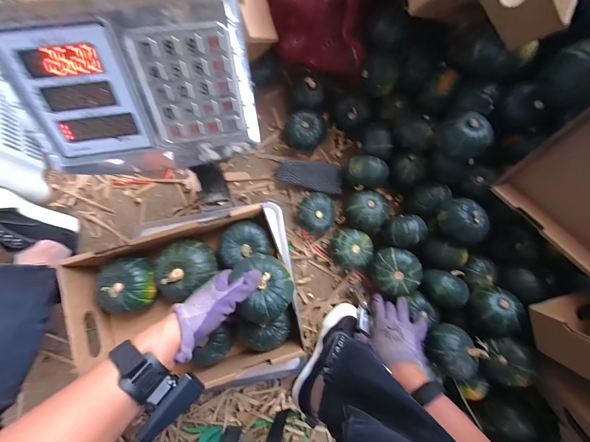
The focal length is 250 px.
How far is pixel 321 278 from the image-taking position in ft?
1.960

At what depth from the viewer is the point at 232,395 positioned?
0.542 meters

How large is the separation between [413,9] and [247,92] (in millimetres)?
323

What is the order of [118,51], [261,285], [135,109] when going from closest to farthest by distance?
1. [118,51]
2. [135,109]
3. [261,285]

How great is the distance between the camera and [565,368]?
42.9cm

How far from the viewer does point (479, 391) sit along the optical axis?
0.509 meters

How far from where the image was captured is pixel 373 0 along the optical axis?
49.7 cm

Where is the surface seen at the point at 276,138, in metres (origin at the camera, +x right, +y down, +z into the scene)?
(-0.046, -0.203, 0.625)

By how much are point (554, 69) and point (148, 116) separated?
0.632m

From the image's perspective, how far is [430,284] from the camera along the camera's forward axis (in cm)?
53.1

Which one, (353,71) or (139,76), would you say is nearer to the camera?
(139,76)

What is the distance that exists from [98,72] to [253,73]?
40.6 cm

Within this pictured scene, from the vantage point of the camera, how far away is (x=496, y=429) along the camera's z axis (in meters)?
0.494

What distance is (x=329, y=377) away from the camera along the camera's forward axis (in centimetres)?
42.5

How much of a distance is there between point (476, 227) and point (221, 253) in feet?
1.551

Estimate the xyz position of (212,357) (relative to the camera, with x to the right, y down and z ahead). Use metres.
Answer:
(-0.133, 0.222, 0.413)

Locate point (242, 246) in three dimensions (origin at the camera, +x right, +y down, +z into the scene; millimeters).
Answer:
(-90, 44, 439)

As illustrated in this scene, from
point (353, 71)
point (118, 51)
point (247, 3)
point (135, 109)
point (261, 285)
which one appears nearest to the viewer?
point (118, 51)

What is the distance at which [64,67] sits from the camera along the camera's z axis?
25.0 centimetres

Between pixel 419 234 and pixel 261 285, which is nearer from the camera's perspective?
pixel 261 285

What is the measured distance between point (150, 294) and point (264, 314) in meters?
0.221

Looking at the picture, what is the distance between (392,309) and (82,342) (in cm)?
55.9

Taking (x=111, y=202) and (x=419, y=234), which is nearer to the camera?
(x=419, y=234)
